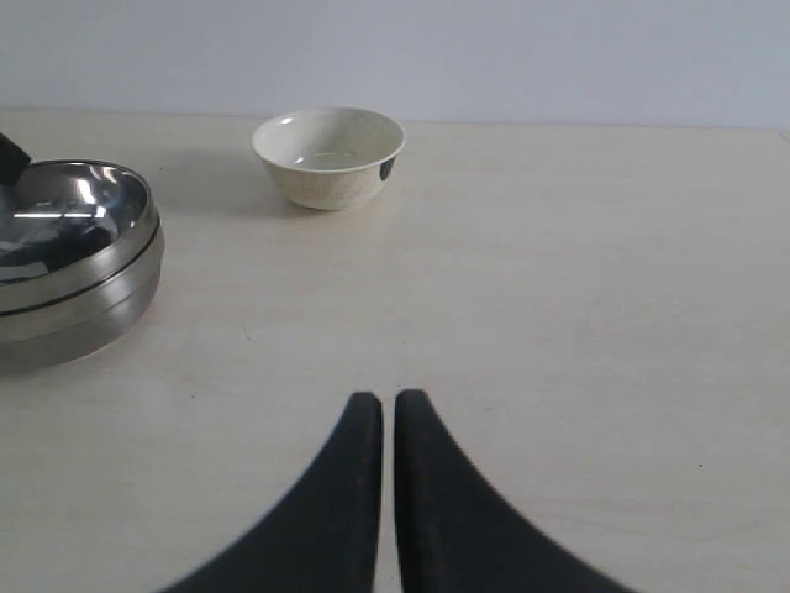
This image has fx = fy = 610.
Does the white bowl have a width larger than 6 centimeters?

Yes.

